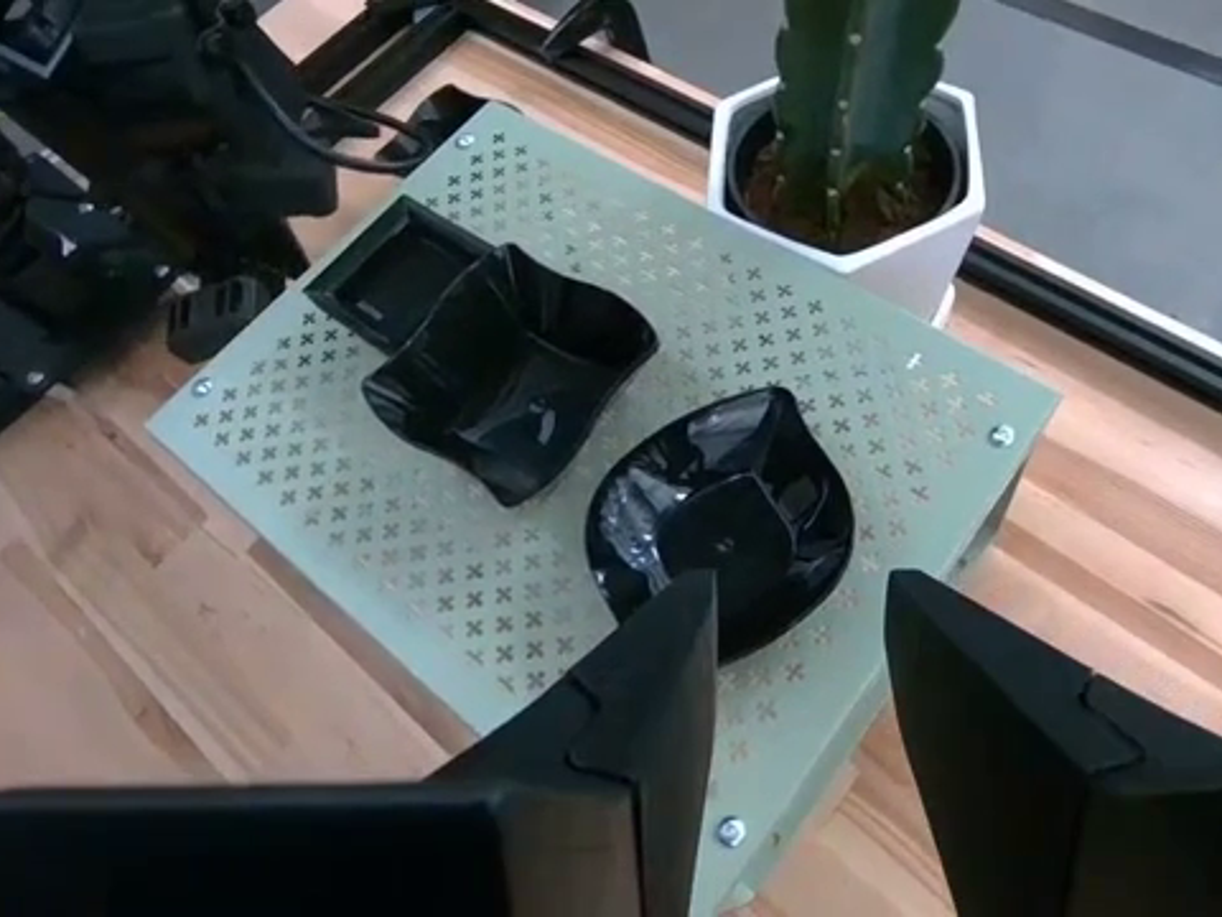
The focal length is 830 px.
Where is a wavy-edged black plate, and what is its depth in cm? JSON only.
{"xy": [721, 500], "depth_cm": 28.4}
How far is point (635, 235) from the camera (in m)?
0.375
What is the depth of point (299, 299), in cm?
38.0
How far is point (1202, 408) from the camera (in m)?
0.464
